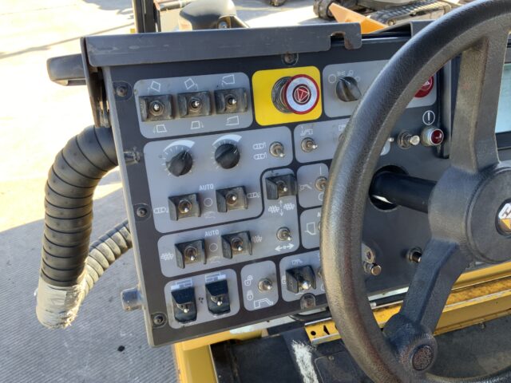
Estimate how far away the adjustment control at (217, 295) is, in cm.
49.1
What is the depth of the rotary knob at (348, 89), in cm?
48.3
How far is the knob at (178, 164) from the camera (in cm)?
45.1
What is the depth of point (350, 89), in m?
0.473
